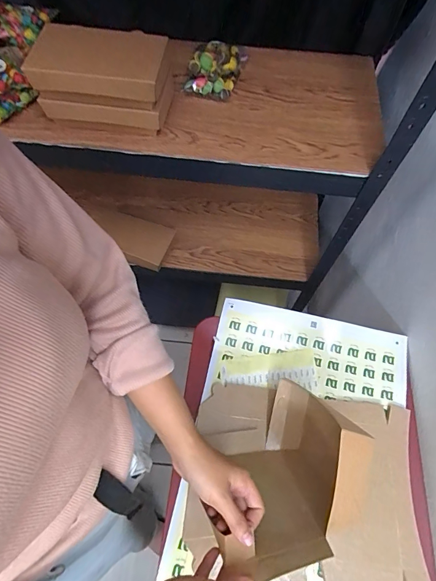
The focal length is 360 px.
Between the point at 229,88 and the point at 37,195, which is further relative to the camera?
the point at 229,88

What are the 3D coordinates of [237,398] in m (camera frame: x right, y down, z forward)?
(0.033, 0.177, 0.590)

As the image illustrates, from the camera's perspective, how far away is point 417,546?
0.500 meters

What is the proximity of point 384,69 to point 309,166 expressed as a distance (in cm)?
65.0

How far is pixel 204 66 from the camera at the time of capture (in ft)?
1.849

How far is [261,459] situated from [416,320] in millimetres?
359

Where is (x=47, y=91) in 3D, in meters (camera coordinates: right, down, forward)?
(-0.240, -0.280, 0.505)

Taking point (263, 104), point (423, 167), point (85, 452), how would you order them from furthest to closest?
point (423, 167) > point (263, 104) > point (85, 452)

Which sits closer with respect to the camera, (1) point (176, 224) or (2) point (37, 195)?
(2) point (37, 195)

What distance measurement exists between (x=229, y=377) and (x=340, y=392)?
0.189 m

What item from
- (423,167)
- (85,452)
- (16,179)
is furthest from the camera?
(423,167)

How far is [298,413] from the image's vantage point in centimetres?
57.5

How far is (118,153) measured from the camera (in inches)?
22.21

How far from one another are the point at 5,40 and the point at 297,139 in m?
0.499

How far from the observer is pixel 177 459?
0.367 meters

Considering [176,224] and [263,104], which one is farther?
[176,224]

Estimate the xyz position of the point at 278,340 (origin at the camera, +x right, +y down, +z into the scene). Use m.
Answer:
(0.107, 0.089, 0.635)

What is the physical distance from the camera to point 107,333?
1.186 ft

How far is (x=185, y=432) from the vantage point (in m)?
0.368

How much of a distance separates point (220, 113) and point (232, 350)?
0.405m

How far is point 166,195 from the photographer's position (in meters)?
0.968

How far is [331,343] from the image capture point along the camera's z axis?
0.631 metres

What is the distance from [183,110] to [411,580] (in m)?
0.769
